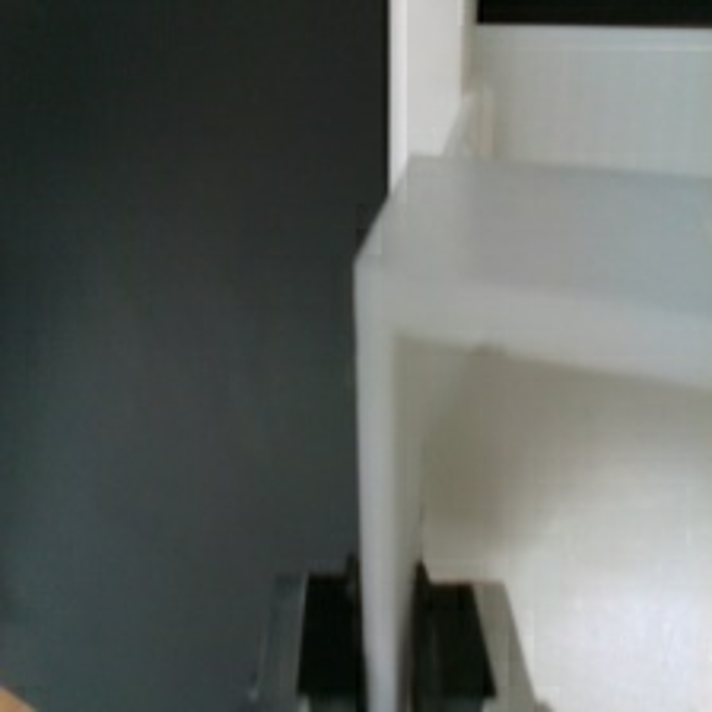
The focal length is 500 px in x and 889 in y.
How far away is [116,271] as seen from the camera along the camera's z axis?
240mm

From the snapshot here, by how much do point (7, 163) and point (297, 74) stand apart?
16.4 cm

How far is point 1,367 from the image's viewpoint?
0.289 meters

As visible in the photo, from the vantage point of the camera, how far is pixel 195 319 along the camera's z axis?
0.756 ft

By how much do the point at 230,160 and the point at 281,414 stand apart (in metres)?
0.066

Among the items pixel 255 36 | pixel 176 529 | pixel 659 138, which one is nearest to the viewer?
pixel 659 138

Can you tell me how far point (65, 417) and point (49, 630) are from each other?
11.5 cm

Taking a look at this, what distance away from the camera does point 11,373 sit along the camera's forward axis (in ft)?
0.944

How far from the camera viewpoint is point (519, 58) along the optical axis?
0.104 metres

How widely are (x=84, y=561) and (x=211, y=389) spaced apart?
0.134 metres

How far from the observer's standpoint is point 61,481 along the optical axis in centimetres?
29.5

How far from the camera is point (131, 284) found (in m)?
0.239

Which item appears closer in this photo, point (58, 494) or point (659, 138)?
point (659, 138)

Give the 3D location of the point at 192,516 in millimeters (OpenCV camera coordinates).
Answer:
(-88, 49, 263)

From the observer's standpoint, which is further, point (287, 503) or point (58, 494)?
point (58, 494)

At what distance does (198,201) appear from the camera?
214mm

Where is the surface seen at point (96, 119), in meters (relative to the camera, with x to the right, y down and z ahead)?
(-0.116, -0.057, 0.222)

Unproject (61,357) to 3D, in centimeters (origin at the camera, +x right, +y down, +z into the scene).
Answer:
(-15.9, 0.2, 26.9)

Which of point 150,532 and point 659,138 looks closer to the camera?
point 659,138

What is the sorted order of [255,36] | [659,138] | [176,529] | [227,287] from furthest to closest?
1. [176,529]
2. [227,287]
3. [255,36]
4. [659,138]

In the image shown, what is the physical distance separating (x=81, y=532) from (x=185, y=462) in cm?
9.5

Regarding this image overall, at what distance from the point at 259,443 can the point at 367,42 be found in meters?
0.116

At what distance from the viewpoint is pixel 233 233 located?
0.212 metres
